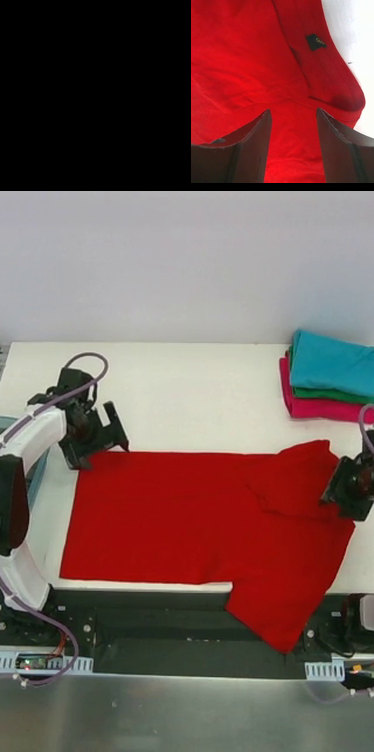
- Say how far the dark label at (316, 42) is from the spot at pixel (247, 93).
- 116 mm
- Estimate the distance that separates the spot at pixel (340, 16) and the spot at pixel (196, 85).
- 208 mm
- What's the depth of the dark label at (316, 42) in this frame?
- 143 mm
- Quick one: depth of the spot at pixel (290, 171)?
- 291 mm
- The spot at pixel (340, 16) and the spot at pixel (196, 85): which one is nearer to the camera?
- the spot at pixel (340, 16)
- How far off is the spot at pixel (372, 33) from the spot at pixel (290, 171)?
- 275 mm
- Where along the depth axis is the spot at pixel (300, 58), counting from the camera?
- 156 mm
